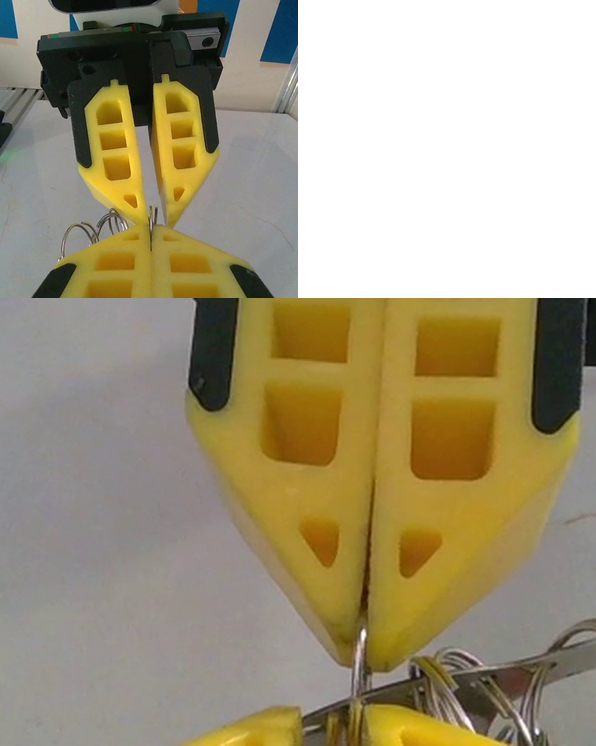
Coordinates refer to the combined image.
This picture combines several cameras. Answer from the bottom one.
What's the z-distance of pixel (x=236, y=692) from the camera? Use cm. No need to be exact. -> 28 cm.
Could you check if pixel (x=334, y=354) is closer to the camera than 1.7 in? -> No.
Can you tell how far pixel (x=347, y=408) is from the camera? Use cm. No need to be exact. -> 9 cm.
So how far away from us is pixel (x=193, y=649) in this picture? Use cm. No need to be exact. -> 30 cm.
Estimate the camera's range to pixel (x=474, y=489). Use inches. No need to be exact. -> 3 in.
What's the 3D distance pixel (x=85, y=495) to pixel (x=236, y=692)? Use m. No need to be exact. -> 0.14 m.
